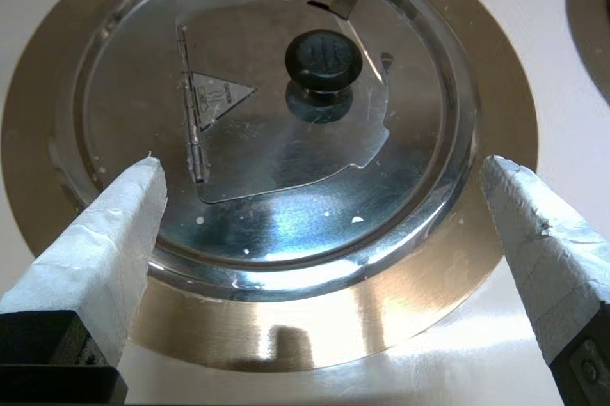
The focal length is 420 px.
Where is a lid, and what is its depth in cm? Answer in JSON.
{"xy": [297, 107], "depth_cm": 23.8}
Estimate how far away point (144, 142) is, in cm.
22.8
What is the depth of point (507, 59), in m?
0.258
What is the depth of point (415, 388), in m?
0.187
